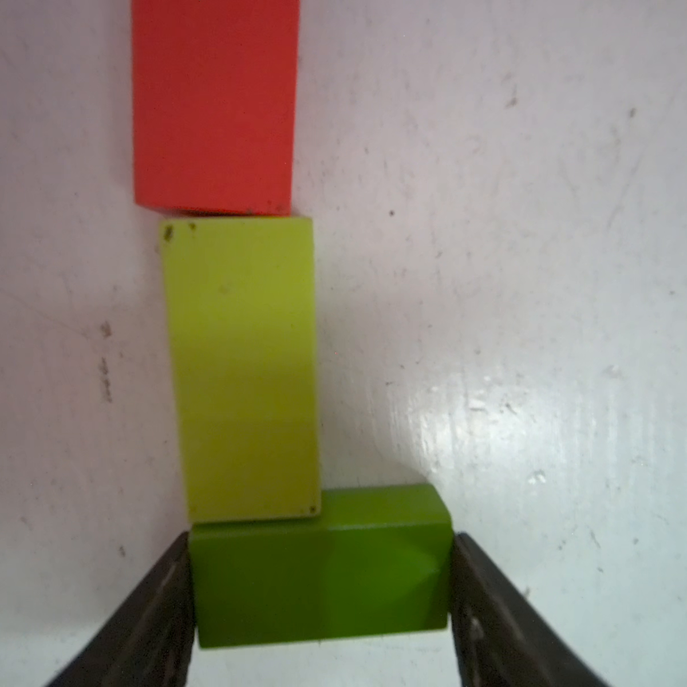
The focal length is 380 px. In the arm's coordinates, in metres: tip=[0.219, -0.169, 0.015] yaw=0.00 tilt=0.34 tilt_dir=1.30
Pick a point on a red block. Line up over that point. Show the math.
Red block: pixel (213, 51)
Spot straight below the gripper: (320, 555)
Gap right in the image ≈ -0.019 m
Gap up in the image ≈ 0.101 m
Image right, in the arm's axes = (cos(yaw), sin(yaw)) = (cos(0.00), sin(0.00)) = (1.000, 0.000)
Image up, in the arm's axes = (-sin(yaw), cos(yaw)) = (0.000, 1.000)
Move = gap right × image right + gap up × image up = -0.019 × (1.000, 0.000) + 0.101 × (0.000, 1.000) = (-0.019, 0.101) m
Goal = tip + move = (0.219, -0.169) + (-0.019, 0.101) = (0.200, -0.068) m
Length of the move = √((-0.019)² + 0.101²) = 0.103 m
Lined up before moving (within 0.02 m)? 0.103 ≥ 0.02, so no
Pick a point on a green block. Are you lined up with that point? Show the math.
Green block: pixel (343, 573)
Spot straight below the gripper: (320, 555)
Gap right in the image ≈ 0.005 m
Gap up in the image ≈ 0.002 m
Image right, in the arm's axes = (cos(yaw), sin(yaw)) = (cos(0.00), sin(0.00)) = (1.000, 0.000)
Image up, in the arm's axes = (-sin(yaw), cos(yaw)) = (0.000, 1.000)
Move = gap right × image right + gap up × image up = 0.005 × (1.000, 0.000) + 0.002 × (0.000, 1.000) = (0.005, 0.002) m
Goal = tip + move = (0.219, -0.169) + (0.005, 0.002) = (0.224, -0.167) m
Length of the move = √(0.005² + 0.002²) = 0.005 m
Lined up (within 0.02 m)? 0.005 < 0.02, so yes
